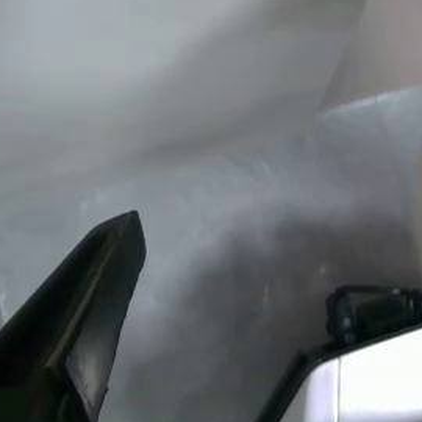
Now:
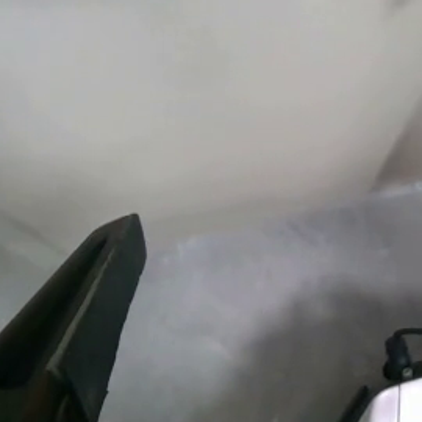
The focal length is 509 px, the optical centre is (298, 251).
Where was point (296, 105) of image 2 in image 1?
[157, 50]
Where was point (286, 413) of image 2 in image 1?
[233, 363]
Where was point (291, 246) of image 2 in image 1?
[227, 175]
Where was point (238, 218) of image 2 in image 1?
[145, 162]
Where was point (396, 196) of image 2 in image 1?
[351, 107]
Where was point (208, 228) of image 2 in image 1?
[112, 176]
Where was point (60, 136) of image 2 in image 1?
out of view
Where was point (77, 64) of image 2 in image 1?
out of view
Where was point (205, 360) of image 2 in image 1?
[138, 313]
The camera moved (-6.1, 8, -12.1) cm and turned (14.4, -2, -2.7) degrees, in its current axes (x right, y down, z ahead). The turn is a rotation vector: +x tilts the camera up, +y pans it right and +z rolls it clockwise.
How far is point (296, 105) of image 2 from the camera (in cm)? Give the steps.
Match in image 1: (157, 50)
Lens distortion: small
Corrected for the turn = (157, 50) rotated by (-14.4, 2, 2.7) degrees = (190, 183)
Shift in x = 190 - 296 = -106 px
Pixels from centre = 190 - 298 = -108 px
Depth = (focal length · move right - pixels from centre · move ahead) / shift = (509 · (-6.1) - (-108) · (-12.1)) / (-106) = (-3104.9 - 1306.8) / (-106) = -4411.7 / (-106) = 41.6 cm
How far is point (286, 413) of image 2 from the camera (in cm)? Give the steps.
Match in image 1: (233, 363)
Lens distortion: small
Corrected for the turn = (233, 363) rotated by (-14.4, 2, 2.7) degrees = (237, 504)
Shift in y = 504 - 413 = 91 px
Pixels from centre = 504 - 251 = 253 px
Depth = (focal length · move down - pixels from centre · move ahead) / shift = (509 · 8 - 253 · (-12.1)) / 91 = (4072 - (-3061.3)) / 91 = 7133.3 / 91 = 78.4 cm
